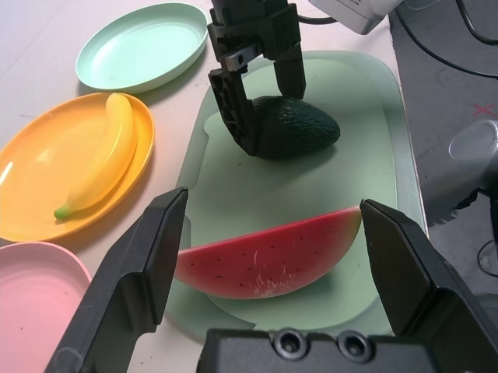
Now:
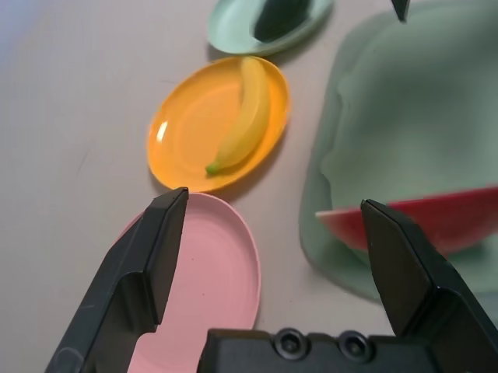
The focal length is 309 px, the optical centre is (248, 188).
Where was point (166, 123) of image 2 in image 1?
[11, 163]
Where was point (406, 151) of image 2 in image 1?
[266, 188]
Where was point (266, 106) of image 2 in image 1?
[128, 143]
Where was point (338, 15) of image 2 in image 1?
[209, 61]
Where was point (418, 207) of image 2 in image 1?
[254, 241]
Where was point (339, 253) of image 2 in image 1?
[196, 301]
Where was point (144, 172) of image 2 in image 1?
out of view
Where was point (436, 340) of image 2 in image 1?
on the gripper
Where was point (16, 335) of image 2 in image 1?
out of view
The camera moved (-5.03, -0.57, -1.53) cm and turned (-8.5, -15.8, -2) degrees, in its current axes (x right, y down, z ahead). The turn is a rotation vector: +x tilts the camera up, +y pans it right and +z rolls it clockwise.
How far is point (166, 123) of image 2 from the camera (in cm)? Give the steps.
In image 1: (11, 163)
Lens distortion: small
Without the rotation = (11, 163) rotated by (8.5, 15.8, 2) degrees = (123, 117)
Parallax in x = 123 − 166 = -43 px
Pixels from centre = 123 − 248 = -125 px
Depth = (focal length × move right − pixels from centre × move ahead) / parallax = (309 × (-5.03) − (-125) × (-1.53)) / (-43) = (-1554.27 − 191.25) / (-43) = -1745.52 / (-43) = 40.6 cm
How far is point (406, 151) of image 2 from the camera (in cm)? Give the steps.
In image 1: (266, 188)
Lens distortion: small
Without the rotation = (266, 188) rotated by (8.5, 15.8, 2) degrees = (357, 142)
Parallax in x = 357 − 406 = -49 px
Pixels from centre = 357 − 248 = 109 px
Depth = (focal length × move right − pixels from centre × move ahead) / parallax = (309 × (-5.03) − 109 × (-1.53)) / (-49) = (-1554.27 − (-166.77)) / (-49) = -1387.5 / (-49) = 28.3 cm
